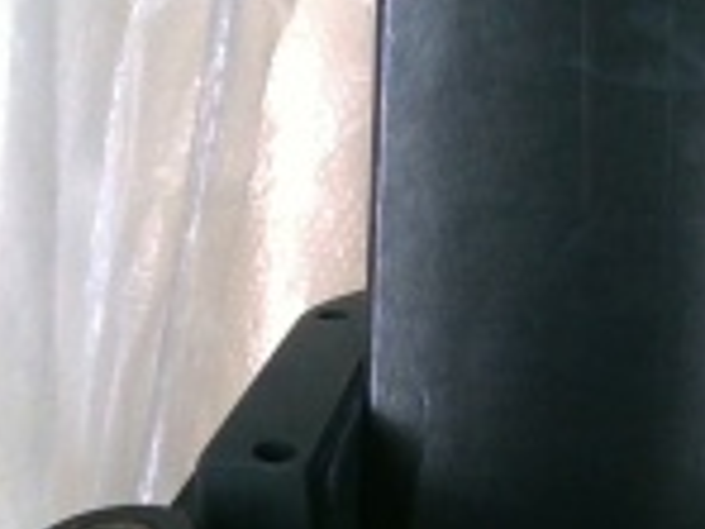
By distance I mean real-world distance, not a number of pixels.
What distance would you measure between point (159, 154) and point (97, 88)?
0.46 inches

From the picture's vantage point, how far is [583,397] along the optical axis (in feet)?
0.27

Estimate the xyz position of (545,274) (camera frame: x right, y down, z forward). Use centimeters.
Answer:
(1.6, 0.1, 8.5)

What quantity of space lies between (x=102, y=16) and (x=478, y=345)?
0.08 meters

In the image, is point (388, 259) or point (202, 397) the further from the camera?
point (202, 397)

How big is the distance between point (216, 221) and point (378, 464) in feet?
0.20

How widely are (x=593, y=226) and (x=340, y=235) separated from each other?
0.06 m

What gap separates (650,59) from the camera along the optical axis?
83 mm

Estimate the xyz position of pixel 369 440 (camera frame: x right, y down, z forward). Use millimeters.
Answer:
(2, 15, 89)

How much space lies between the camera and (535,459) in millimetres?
84

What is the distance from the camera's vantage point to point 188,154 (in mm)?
142

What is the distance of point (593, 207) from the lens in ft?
0.28

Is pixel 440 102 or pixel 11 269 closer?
pixel 440 102

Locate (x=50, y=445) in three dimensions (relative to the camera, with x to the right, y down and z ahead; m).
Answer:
(-0.038, 0.024, 0.146)

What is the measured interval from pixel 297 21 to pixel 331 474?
0.07 metres

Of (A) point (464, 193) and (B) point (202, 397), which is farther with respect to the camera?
(B) point (202, 397)

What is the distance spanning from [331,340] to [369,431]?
0.043ft

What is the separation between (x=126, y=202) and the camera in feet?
0.47

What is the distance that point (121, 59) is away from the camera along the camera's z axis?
0.473 feet

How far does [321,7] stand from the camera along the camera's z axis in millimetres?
137

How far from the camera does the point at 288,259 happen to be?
0.14 m
